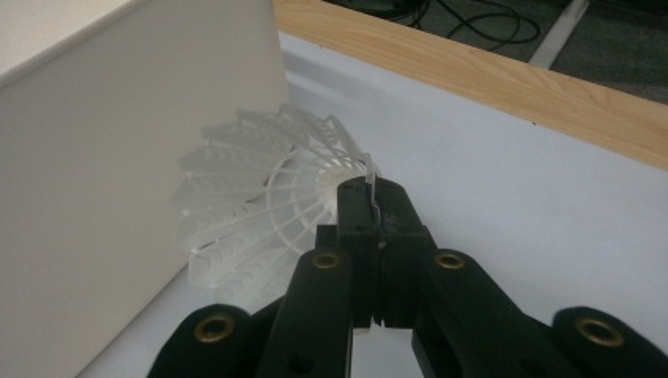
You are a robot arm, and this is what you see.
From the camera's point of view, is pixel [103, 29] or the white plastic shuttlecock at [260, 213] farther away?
The white plastic shuttlecock at [260, 213]
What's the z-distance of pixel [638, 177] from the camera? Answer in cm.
22.8 cm
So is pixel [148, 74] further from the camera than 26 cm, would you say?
No
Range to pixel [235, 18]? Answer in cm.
14.4 cm
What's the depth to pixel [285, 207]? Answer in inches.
6.2 in
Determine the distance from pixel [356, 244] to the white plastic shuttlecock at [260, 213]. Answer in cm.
8.6 cm
